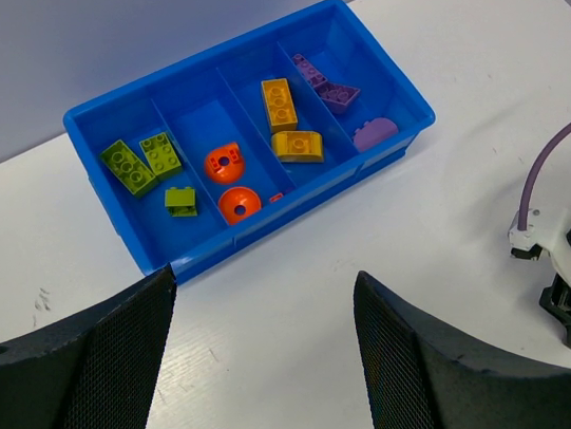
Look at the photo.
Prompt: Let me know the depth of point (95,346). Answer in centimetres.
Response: 8.5

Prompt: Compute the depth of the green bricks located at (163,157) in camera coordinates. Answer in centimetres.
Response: 47.0

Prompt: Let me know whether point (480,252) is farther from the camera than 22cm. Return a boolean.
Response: true

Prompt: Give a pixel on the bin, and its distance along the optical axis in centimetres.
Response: (207,255), 39.8cm

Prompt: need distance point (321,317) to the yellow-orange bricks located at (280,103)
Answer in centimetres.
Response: 26.3

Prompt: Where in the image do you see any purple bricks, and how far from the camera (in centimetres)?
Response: (327,89), 53.3cm

